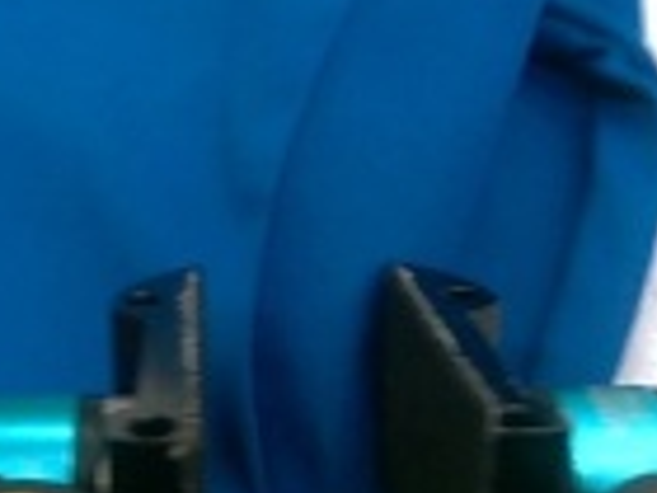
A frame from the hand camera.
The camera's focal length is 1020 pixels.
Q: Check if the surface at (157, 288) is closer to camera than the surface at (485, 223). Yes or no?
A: yes
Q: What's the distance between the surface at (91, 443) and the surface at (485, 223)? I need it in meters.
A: 0.058 meters
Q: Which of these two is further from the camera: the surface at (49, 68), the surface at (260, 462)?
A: the surface at (49, 68)
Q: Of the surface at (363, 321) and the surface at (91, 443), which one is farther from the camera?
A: the surface at (363, 321)
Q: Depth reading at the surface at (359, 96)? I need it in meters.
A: 0.128 meters
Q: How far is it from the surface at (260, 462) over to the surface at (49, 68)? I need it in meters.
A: 0.080 meters
